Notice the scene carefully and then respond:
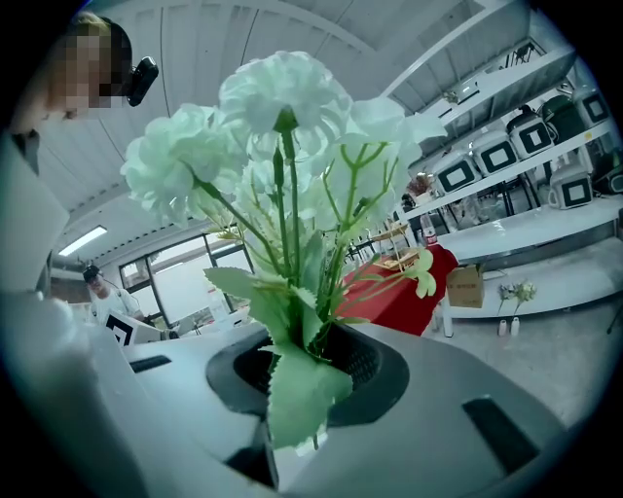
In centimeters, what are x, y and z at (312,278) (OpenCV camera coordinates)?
(0.1, 2.0, 8.9)

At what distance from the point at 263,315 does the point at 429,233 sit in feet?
4.41

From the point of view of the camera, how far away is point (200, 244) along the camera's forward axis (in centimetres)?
333.1

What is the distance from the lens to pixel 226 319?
2.84 metres

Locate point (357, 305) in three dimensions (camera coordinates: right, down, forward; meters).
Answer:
(0.190, 0.247, 0.571)

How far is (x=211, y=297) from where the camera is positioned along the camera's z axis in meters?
2.89

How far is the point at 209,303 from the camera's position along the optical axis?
2807 mm

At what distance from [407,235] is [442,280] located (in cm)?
42.4

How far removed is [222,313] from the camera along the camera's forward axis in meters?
2.86

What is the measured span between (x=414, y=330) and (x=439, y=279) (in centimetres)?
38.5

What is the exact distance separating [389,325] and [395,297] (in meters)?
0.11

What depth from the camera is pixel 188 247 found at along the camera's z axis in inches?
125.12

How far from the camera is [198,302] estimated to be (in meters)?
2.72

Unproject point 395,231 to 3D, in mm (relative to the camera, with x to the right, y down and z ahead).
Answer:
(452, -83, 729)

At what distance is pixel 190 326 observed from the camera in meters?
2.34

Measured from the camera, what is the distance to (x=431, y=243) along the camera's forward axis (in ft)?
3.27
